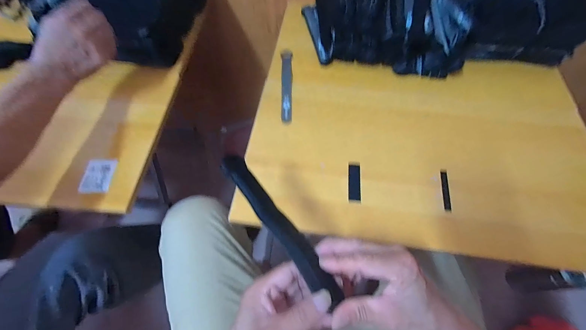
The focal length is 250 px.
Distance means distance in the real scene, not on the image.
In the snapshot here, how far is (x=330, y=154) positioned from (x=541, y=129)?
1.328 feet

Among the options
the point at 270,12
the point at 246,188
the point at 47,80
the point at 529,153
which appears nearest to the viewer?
the point at 246,188

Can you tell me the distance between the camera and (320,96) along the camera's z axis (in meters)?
0.502

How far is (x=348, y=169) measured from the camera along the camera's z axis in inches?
16.67

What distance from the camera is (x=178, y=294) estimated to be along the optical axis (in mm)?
382

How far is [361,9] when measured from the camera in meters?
0.497

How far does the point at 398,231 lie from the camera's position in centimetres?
37.7

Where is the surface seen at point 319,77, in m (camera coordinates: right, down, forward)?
(0.054, -0.182, 0.524)

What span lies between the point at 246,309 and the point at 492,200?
53.9 centimetres

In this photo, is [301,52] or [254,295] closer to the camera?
[254,295]

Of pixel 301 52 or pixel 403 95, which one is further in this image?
pixel 301 52

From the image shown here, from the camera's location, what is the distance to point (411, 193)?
405 millimetres

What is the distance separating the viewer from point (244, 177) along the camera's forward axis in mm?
283

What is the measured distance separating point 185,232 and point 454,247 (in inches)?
16.46

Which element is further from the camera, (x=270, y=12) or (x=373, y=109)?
(x=270, y=12)

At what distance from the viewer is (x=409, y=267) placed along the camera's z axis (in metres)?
0.238

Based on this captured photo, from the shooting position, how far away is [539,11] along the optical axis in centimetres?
47.5

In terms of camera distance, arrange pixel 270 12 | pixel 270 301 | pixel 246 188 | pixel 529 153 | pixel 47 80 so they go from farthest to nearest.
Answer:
pixel 270 12
pixel 529 153
pixel 47 80
pixel 246 188
pixel 270 301

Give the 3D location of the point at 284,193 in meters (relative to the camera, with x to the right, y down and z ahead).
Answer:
(-0.014, 0.045, 0.405)

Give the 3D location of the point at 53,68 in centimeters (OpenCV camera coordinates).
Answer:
(-37.0, -15.0, 39.0)

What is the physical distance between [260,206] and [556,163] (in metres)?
0.538

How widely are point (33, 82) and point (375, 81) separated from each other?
566 mm

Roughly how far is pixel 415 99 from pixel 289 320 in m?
0.458
